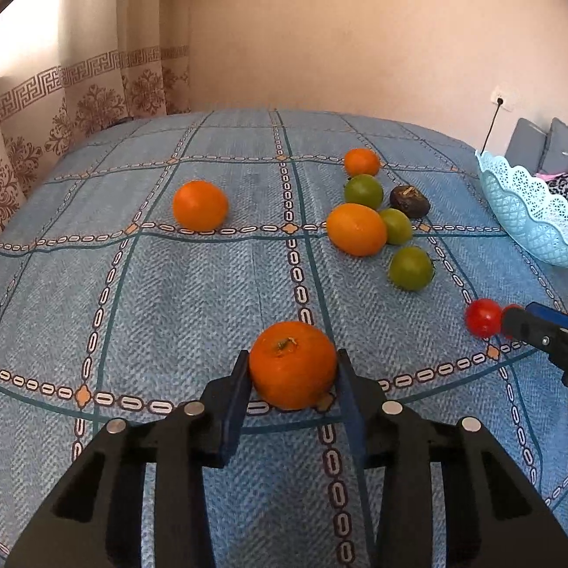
Can you estimate how wide the tangerine seen at column 292, row 355 actually is in millimetres? Leave out the unit.
Answer: 36
Depth to the dark brown fruit, please. I need it in millimetres. Leave out the unit.
Answer: 219
Of the tangerine seen at column 292, row 355 and the tomato seen at column 483, row 314, which lies nearer to the camera?
Answer: tangerine
Give the 3D distance separating the dark brown fruit seen at column 406, row 198 and the tomato seen at column 483, row 314. I need it in millimetres. Leave out the unit.
Answer: 128
